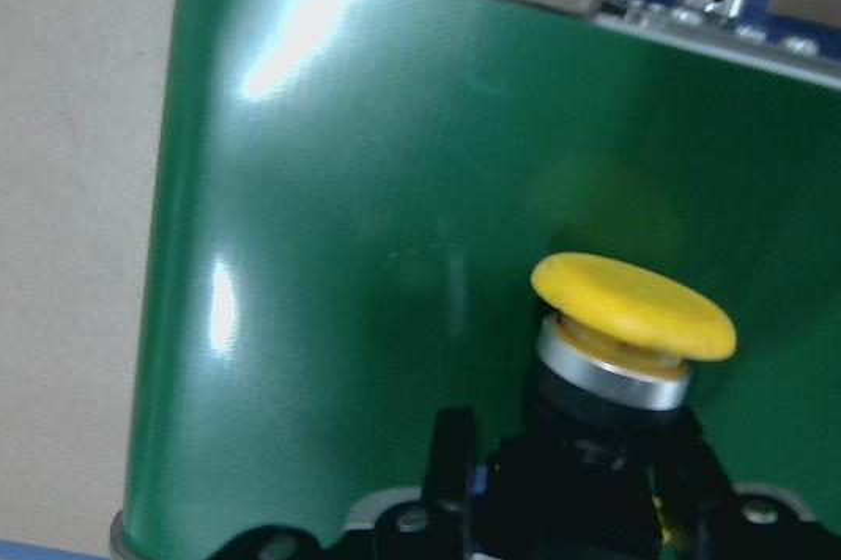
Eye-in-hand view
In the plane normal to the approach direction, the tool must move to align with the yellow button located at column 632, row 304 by 0.011 meters right and 0.038 meters up.
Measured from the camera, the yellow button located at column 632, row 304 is 0.136 meters away.
